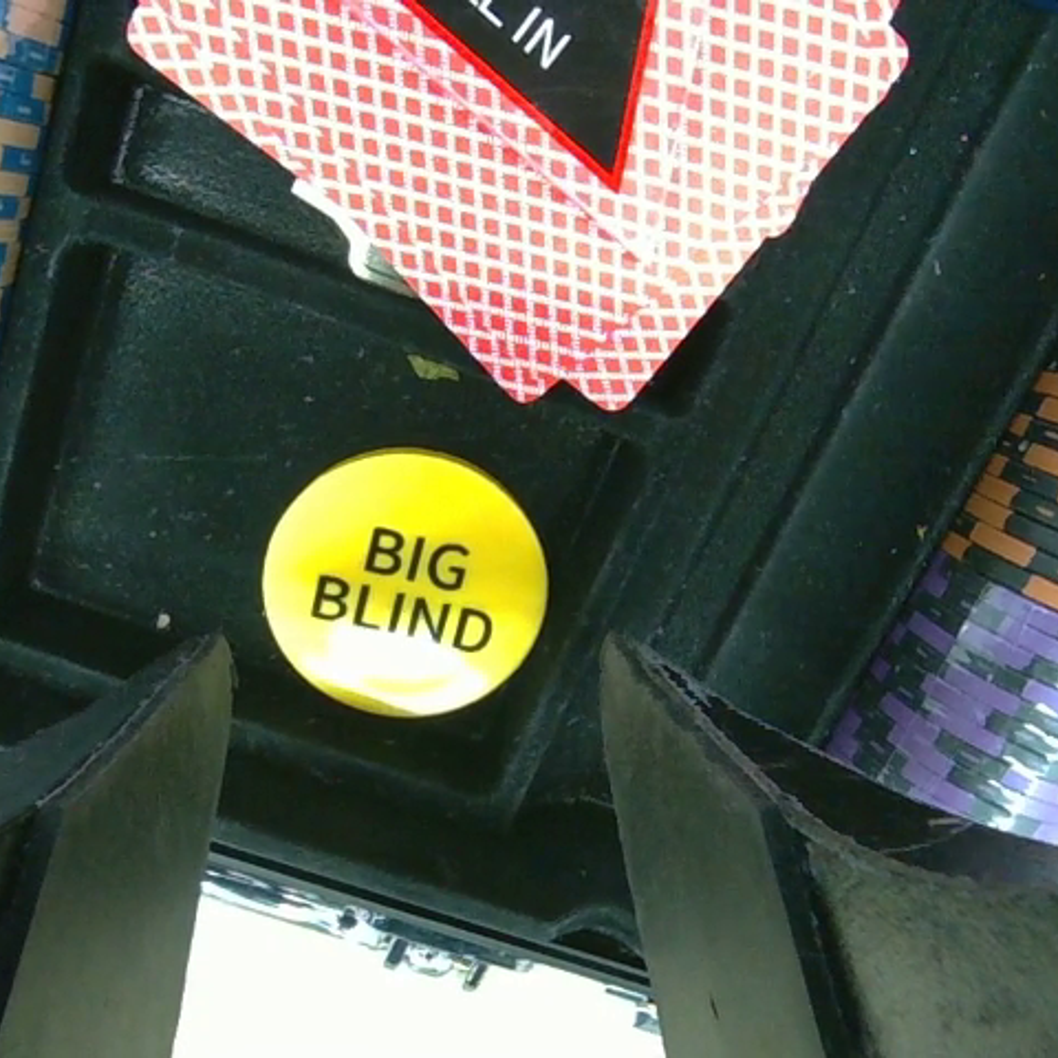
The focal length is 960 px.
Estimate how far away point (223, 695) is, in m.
0.139
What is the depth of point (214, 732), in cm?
13.2
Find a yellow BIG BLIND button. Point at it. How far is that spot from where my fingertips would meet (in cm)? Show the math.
Where the fingertips would meet: pixel (408, 712), depth ~ 14.8 cm
Yellow BIG BLIND button: pixel (404, 578), depth ~ 16.5 cm
Ahead = object depth - fingertip depth = 16.5 - 14.8 = 1.7 cm
Right of the fingertips ~ -0.1 cm
Down from the fingertips ~ -2.0 cm
Total distance = sqrt(ahead**2 + right**2 + down**2) = sqrt(1.7**2 + (-0.1)**2 + (-2.0)**2) = 2.6 cm
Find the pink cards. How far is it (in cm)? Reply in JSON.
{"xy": [530, 199], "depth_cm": 13.3}
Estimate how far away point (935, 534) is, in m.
0.152
